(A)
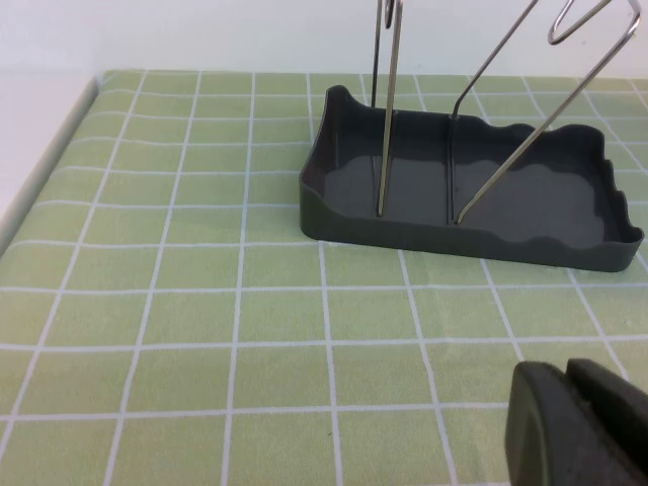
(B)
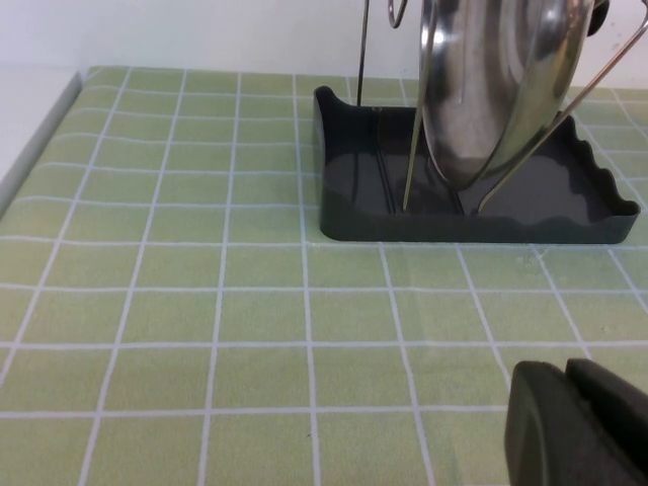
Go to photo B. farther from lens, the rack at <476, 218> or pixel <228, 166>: Pixel <228, 166>.
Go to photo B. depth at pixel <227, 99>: 54 centimetres.
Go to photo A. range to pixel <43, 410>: 29 centimetres.
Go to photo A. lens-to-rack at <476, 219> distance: 41 centimetres.
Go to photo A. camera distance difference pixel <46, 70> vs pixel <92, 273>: 22 centimetres.
